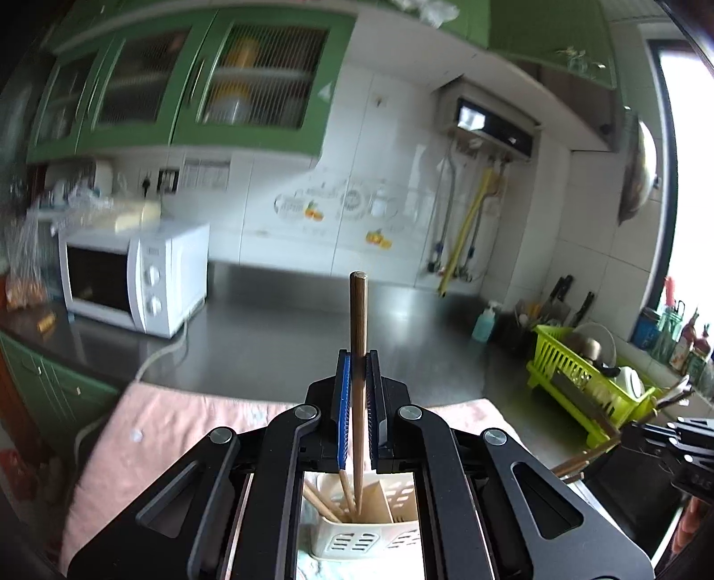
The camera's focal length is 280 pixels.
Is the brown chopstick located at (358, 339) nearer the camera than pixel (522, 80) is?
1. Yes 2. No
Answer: 1. Yes
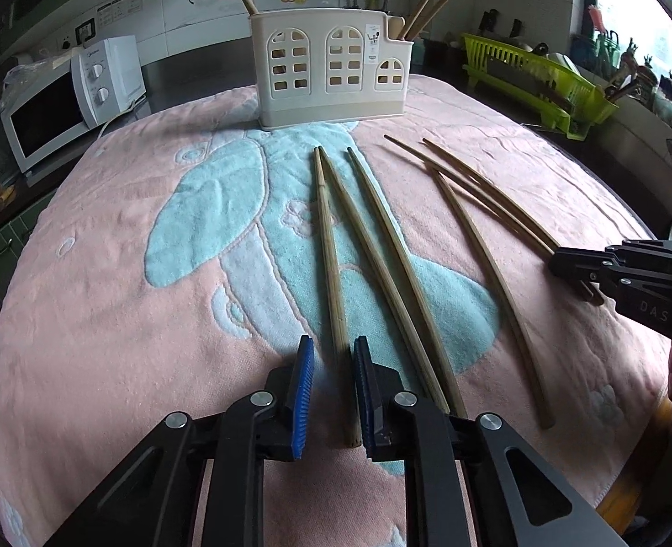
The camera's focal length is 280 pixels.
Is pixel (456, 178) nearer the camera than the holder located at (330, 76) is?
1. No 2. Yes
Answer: 2. Yes
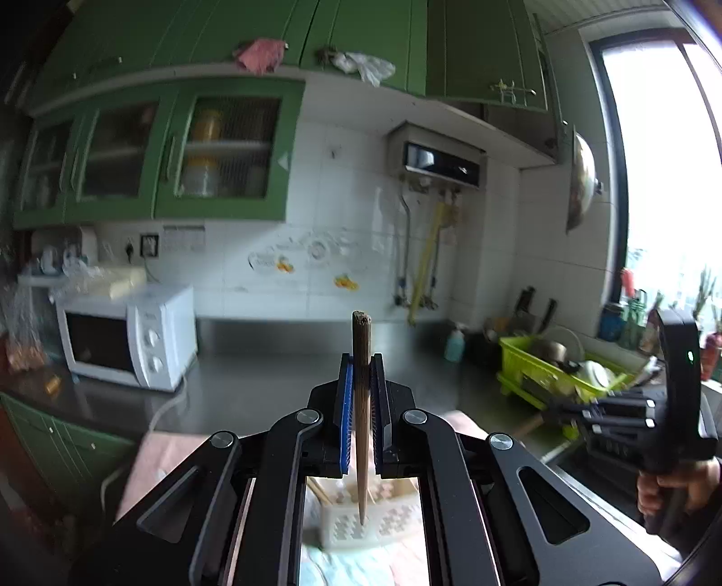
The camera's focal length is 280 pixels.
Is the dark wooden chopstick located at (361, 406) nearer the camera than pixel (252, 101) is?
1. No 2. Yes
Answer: 2. Yes
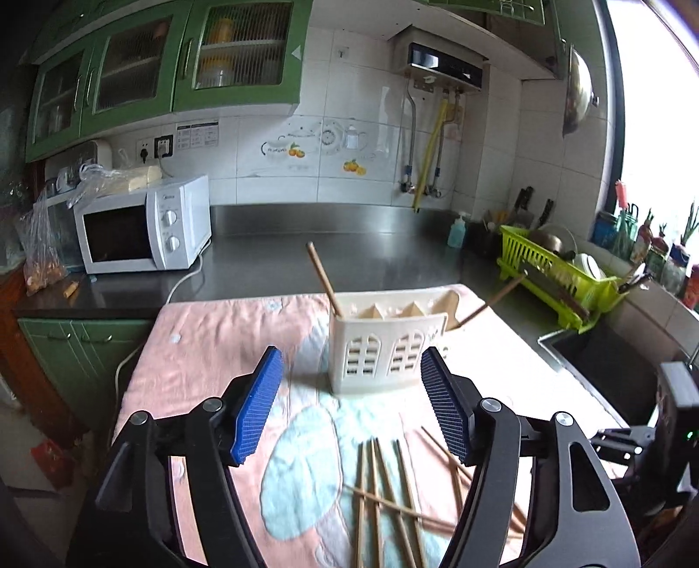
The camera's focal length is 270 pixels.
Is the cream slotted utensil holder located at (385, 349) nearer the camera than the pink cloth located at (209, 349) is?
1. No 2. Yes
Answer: 2. Yes
